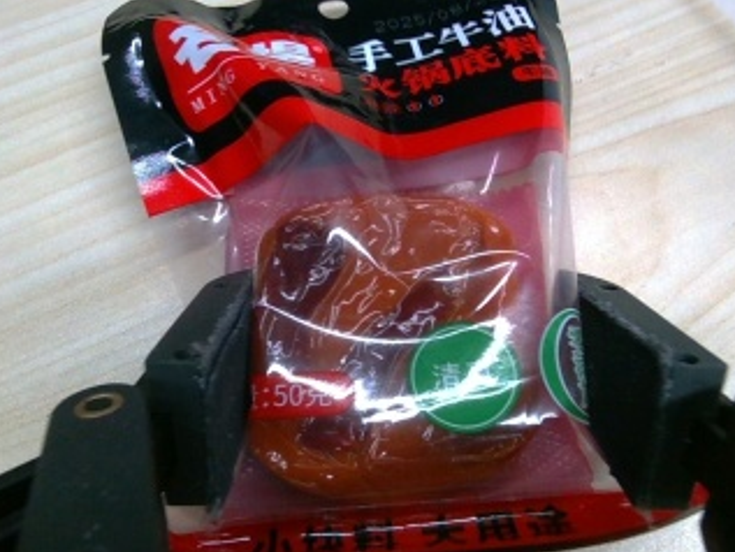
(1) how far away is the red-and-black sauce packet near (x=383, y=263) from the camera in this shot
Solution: 7.9 cm.
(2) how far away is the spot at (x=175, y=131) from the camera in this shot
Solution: 10.0 cm.
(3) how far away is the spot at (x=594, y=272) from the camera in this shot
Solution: 11.8 cm.
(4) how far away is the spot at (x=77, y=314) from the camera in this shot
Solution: 11.9 cm.
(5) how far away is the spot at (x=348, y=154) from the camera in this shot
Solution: 9.3 cm.
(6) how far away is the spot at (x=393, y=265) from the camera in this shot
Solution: 7.9 cm.
